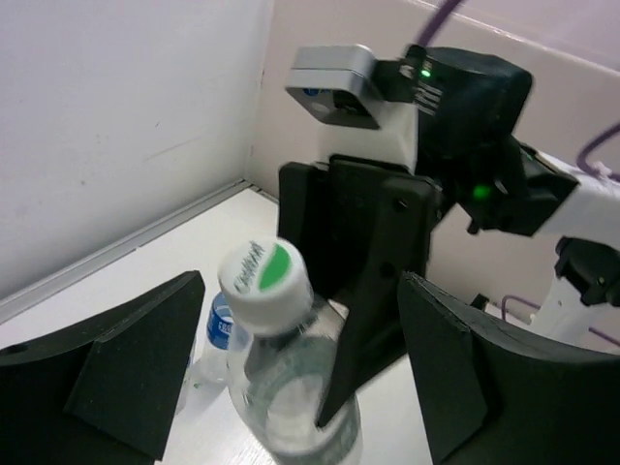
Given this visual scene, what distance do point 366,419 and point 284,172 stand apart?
21.37 inches

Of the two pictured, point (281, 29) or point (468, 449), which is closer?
point (468, 449)

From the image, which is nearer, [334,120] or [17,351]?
[17,351]

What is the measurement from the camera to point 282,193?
0.219m

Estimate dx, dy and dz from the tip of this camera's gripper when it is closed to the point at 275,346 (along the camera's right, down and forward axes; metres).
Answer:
(-0.011, 0.033, 0.024)

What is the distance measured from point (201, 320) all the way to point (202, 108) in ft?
1.540

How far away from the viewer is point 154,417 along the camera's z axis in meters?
0.106

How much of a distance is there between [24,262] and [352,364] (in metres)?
0.694

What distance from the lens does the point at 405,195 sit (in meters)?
0.176

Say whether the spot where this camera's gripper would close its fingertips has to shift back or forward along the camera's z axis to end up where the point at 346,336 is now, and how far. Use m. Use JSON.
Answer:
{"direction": "forward", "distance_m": 0.037}

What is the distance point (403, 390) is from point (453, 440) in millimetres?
654

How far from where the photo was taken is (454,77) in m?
0.216

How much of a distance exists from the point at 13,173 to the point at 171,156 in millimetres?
316

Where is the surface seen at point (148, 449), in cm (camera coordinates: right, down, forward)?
(-4.5, 5.9, 10.3)

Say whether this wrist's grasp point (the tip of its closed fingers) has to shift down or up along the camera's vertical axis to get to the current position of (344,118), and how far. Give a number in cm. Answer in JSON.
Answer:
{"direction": "up", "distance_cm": 7.9}

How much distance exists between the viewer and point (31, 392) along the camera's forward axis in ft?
0.200

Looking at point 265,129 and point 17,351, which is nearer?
point 17,351

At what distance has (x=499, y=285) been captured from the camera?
92.4 centimetres

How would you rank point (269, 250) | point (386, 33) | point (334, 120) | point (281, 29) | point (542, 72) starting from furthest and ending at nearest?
point (281, 29), point (386, 33), point (542, 72), point (334, 120), point (269, 250)

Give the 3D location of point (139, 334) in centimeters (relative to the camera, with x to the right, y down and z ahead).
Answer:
(-4.5, 2.6, 9.7)

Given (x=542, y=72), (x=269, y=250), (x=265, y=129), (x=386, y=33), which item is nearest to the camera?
(x=269, y=250)

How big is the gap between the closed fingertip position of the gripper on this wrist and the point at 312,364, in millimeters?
53

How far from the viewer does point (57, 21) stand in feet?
1.709

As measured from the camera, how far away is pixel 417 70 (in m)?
0.186

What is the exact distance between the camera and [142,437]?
100 millimetres

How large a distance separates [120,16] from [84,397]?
68.5 cm

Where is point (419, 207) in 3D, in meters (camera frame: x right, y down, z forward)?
(0.049, -0.011, 0.174)
